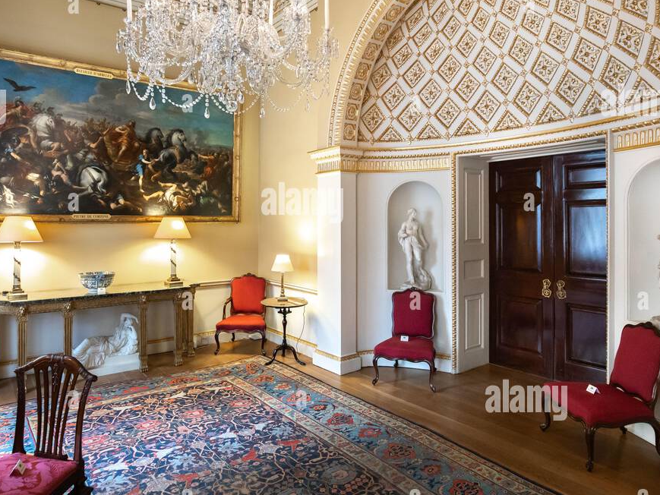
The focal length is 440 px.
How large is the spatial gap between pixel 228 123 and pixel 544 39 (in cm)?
465

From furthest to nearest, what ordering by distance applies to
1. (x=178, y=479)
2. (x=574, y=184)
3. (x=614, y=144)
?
(x=574, y=184) > (x=614, y=144) > (x=178, y=479)

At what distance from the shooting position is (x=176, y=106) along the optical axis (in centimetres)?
640

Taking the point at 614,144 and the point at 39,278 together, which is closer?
the point at 614,144

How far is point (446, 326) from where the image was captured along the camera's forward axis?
614cm

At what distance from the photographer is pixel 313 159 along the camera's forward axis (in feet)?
21.4

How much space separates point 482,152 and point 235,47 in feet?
11.3

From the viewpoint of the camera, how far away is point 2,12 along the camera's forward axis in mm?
5266

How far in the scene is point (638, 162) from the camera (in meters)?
4.25

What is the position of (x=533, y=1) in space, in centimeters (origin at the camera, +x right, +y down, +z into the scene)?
(220, -268, 488)

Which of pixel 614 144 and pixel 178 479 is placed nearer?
pixel 178 479

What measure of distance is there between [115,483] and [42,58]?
5.22 meters

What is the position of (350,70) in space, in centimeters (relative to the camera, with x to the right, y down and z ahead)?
(25, -232, 571)

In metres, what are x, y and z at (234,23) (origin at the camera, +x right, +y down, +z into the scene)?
(-0.77, -1.79, 3.42)

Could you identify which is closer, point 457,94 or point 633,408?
point 633,408

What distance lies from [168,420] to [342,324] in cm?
255

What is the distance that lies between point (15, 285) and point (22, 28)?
131 inches

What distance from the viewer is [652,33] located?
13.5 feet

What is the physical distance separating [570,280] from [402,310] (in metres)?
2.05

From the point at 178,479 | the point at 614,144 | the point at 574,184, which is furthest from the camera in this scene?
the point at 574,184

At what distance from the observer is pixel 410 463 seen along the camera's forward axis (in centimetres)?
368

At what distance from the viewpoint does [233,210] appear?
7.36m

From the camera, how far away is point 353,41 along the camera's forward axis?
5.66 m
